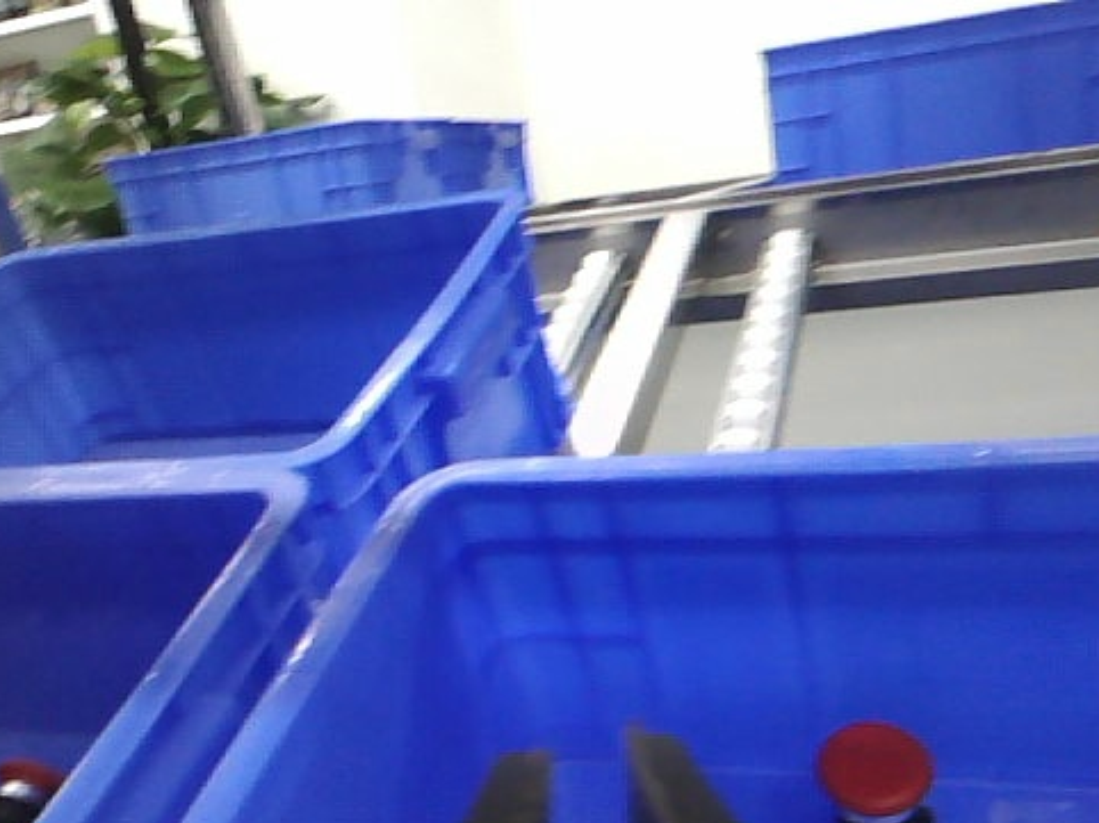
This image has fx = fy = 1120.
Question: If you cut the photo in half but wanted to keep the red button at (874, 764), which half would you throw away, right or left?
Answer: left

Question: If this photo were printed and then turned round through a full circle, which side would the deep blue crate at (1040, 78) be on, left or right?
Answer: right

